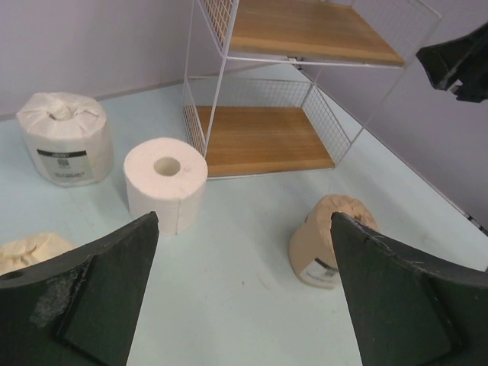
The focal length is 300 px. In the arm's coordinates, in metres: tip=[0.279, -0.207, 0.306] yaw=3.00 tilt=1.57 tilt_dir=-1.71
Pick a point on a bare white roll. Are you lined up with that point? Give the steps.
Bare white roll: pixel (165, 171)
Where the gripper would land if lowered vertically: (188, 344)
Gap right in the image ≈ -0.066 m
Gap up in the image ≈ 0.206 m
Image right, in the arm's axes = (cos(yaw), sin(yaw)) = (cos(3.00), sin(3.00)) = (-0.990, 0.141)
Image up, in the arm's axes = (-sin(yaw), cos(yaw)) = (-0.141, -0.990)
Move = gap right × image right + gap up × image up = -0.066 × (-0.990, 0.141) + 0.206 × (-0.141, -0.990) = (0.036, -0.213) m
Target = tip + move = (0.279, -0.207) + (0.036, -0.213) = (0.315, -0.420) m
Distance to move = √(0.036² + (-0.213)²) = 0.216 m
Lined up (within 0.02 m)? 0.216 ≥ 0.02, so no
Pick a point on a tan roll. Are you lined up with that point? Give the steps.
Tan roll: pixel (310, 249)
Where the gripper would land if lowered vertically: (188, 344)
Gap right in the image ≈ 0.152 m
Gap up in the image ≈ 0.116 m
Image right, in the arm's axes = (cos(yaw), sin(yaw)) = (cos(3.00), sin(3.00)) = (-0.990, 0.141)
Image up, in the arm's axes = (-sin(yaw), cos(yaw)) = (-0.141, -0.990)
Move = gap right × image right + gap up × image up = 0.152 × (-0.990, 0.141) + 0.116 × (-0.141, -0.990) = (-0.167, -0.093) m
Target = tip + move = (0.279, -0.207) + (-0.167, -0.093) = (0.112, -0.300) m
Distance to move = √((-0.167)² + (-0.093)²) = 0.191 m
Lined up (within 0.02 m)? 0.191 ≥ 0.02, so no
